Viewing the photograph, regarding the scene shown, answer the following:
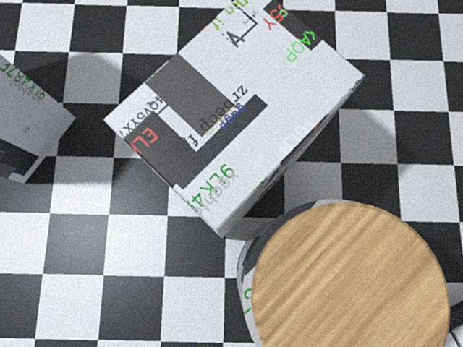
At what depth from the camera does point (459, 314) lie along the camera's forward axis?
0.27 metres

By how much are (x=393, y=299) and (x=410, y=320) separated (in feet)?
0.03

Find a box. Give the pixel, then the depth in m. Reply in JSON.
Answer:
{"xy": [235, 108], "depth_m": 0.152}

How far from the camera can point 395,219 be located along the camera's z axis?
0.15 metres

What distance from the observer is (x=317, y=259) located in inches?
5.92

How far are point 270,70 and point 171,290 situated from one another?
20.1 cm

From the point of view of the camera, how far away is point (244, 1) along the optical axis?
0.533ft

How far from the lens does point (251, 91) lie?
6.06 inches

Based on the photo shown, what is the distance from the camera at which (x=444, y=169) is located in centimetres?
30.9

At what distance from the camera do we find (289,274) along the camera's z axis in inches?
5.87

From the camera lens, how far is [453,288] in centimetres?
29.0

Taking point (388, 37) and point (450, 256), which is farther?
point (388, 37)

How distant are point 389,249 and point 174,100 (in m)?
0.11

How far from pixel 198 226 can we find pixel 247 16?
0.593ft

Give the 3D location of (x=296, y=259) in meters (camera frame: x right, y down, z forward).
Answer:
(0.027, 0.035, 0.150)

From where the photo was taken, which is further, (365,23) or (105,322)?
(365,23)

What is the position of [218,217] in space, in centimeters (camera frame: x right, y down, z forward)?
(-0.5, 1.8, 14.3)

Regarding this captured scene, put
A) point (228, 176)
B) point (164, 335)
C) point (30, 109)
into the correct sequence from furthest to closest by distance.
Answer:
point (164, 335) → point (30, 109) → point (228, 176)
